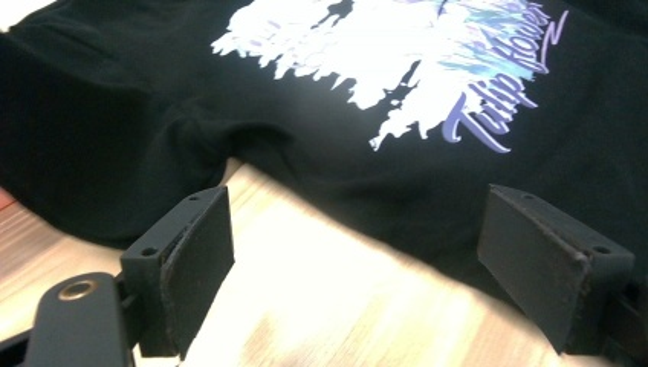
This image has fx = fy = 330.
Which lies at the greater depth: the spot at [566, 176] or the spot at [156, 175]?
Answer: the spot at [566, 176]
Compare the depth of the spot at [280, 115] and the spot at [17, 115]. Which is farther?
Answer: the spot at [280, 115]
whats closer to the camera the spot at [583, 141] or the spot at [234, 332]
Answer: the spot at [234, 332]
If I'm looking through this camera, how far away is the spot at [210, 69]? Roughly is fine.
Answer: 0.22 meters
